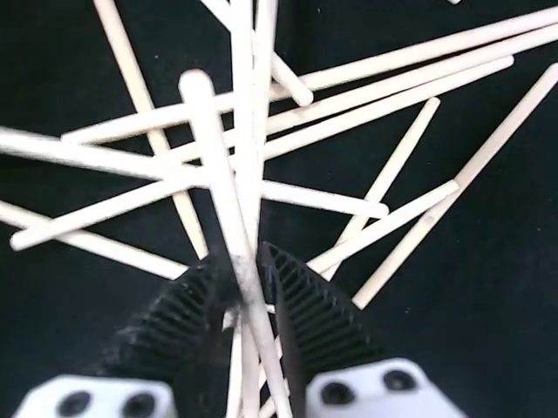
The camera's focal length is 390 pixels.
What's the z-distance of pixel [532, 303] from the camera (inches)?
Approximately 7.0 in.
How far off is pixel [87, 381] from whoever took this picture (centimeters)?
Its depth is about 7.6 cm.
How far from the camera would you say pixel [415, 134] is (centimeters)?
15.4 cm, roughly.
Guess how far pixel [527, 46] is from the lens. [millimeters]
I'd estimate 148 mm.
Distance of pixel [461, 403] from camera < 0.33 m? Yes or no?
yes
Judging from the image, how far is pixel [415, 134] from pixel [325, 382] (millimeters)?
Roughly 108 mm.
